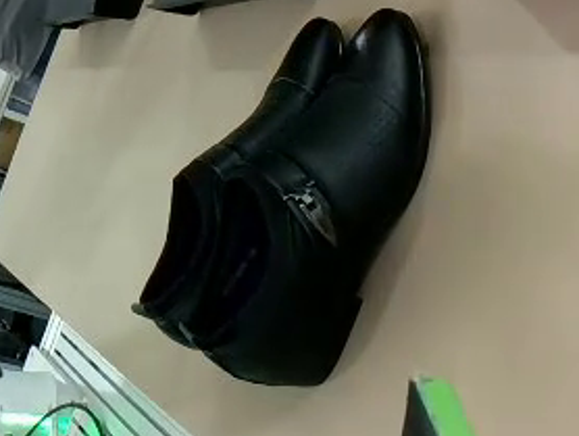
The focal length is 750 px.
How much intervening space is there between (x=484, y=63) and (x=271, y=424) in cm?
29.0

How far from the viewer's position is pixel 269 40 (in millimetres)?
696

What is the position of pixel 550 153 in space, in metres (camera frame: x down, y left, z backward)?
(-0.036, -0.154, -0.423)

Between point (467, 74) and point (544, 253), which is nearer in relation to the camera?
point (544, 253)

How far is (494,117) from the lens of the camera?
18.26 inches

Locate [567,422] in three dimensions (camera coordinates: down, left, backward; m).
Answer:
(0.104, -0.146, -0.363)

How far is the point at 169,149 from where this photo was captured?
2.569ft

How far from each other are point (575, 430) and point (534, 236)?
113 mm

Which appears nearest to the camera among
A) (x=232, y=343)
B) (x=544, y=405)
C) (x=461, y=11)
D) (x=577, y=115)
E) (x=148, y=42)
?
(x=544, y=405)

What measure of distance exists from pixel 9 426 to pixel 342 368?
0.728 metres

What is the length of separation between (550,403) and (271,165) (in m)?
0.223

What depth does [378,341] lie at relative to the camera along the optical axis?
483 millimetres

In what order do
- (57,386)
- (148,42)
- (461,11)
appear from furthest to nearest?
1. (57,386)
2. (148,42)
3. (461,11)

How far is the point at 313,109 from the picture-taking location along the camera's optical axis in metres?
0.511

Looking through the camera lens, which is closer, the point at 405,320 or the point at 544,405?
the point at 544,405

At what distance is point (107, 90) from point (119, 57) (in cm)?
4.9

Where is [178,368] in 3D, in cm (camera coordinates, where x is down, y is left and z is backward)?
(13.1, 9.5, -64.2)

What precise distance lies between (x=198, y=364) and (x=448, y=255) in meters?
0.257

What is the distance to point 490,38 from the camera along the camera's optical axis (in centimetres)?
48.4

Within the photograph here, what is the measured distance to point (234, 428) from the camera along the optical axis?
1.835ft

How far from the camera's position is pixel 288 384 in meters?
0.497

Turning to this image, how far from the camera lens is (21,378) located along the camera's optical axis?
1093 mm

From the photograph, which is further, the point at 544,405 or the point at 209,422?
the point at 209,422
